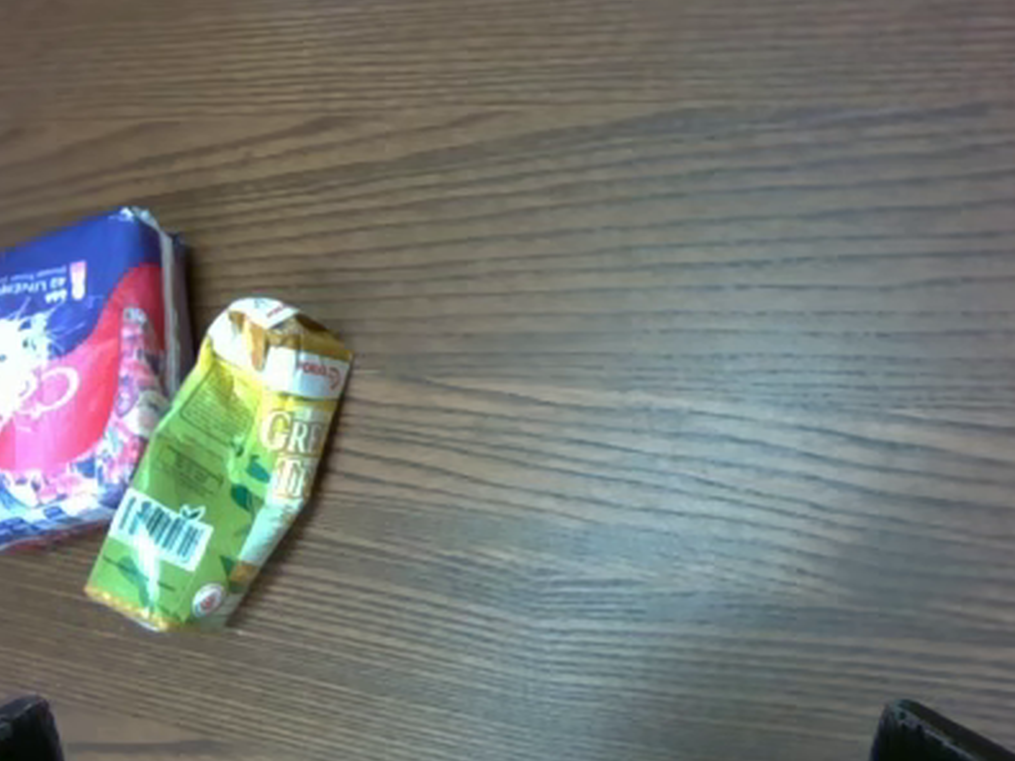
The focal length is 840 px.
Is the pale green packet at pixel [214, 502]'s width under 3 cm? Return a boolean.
False
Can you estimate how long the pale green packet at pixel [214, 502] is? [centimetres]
Approx. 13 cm.
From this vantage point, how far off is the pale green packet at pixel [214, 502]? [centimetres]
Approx. 33 cm.
